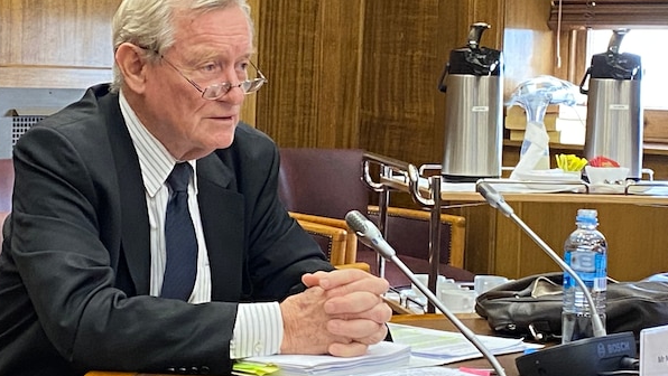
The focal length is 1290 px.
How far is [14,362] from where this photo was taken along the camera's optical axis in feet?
6.40

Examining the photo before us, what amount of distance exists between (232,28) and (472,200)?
122cm

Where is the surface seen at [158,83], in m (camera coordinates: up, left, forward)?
(0.17, 0.29, 2.12)

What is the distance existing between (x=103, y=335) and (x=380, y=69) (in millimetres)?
3445

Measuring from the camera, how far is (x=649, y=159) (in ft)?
14.8

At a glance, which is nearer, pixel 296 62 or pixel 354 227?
pixel 354 227

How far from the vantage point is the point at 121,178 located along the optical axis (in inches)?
80.4

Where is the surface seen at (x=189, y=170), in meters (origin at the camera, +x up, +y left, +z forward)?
(0.03, 0.24, 2.17)

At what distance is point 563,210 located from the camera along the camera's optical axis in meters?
4.62

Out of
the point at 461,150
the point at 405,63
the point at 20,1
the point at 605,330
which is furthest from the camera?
the point at 405,63

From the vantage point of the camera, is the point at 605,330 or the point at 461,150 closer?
the point at 605,330

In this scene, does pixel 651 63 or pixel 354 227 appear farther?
pixel 651 63

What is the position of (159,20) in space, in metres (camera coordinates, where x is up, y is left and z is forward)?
(0.28, 0.29, 2.11)

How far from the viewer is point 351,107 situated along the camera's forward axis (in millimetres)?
5176

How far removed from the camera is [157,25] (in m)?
2.11

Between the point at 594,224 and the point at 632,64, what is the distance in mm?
1622

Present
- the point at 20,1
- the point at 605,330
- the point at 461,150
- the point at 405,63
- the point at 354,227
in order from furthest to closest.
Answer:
1. the point at 405,63
2. the point at 20,1
3. the point at 461,150
4. the point at 605,330
5. the point at 354,227

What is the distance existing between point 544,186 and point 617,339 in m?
1.42

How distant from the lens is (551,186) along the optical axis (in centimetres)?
330

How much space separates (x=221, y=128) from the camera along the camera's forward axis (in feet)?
6.95

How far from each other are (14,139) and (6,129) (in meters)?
0.05

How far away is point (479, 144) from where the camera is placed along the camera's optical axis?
3.50 meters

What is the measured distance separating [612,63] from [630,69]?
53 mm
